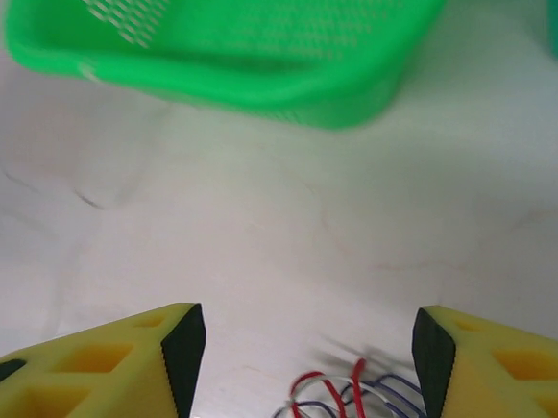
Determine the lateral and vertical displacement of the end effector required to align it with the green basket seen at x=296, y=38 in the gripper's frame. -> 0.9 cm left; 4.6 cm up
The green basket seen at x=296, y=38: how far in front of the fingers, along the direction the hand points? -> ~21.5 cm
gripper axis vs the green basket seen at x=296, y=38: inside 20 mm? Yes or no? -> No
